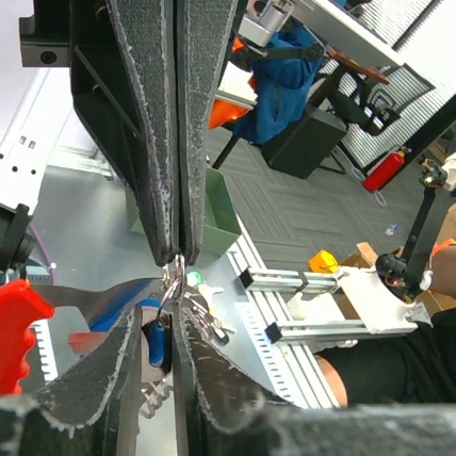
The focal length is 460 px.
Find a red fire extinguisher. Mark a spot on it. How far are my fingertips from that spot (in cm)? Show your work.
Where the fingertips would meet: at (156, 314), depth ≈ 14.9 cm
Red fire extinguisher: at (391, 164), depth ≈ 375.5 cm
Ahead = object depth − fingertip depth = 375.5 − 14.9 = 360.6 cm
Right of the fingertips ≈ 188.5 cm
Down from the fingertips ≈ -77.4 cm
Total distance = √(ahead² + right² + down²) = √(360.6² + 188.5² + (-77.4)²) = 414.2 cm
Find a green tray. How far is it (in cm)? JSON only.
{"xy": [225, 237], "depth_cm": 81.5}
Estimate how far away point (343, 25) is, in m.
0.787
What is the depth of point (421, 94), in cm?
350.4
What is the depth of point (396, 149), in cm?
379.6
